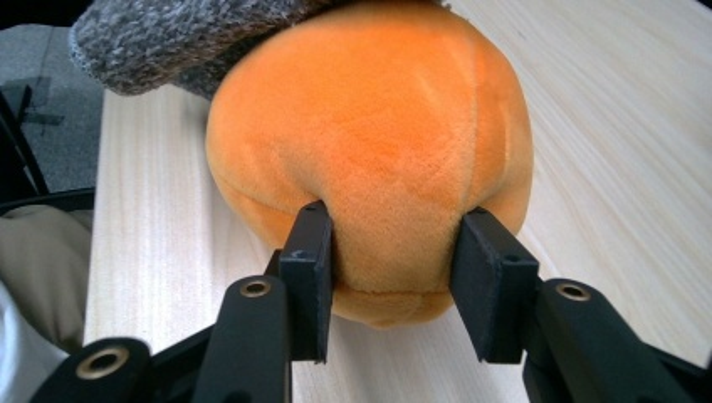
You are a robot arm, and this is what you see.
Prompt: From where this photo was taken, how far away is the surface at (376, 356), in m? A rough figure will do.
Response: Looks like 0.16 metres.

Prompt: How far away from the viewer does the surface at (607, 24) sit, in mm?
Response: 364 millimetres.

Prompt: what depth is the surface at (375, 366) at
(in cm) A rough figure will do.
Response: Estimated at 16 centimetres.

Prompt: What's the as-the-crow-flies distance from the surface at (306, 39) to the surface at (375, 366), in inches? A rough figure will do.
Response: Around 5 inches, point to point.

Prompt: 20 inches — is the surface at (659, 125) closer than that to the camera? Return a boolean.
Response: true

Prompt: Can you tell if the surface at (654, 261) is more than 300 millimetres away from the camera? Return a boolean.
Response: false

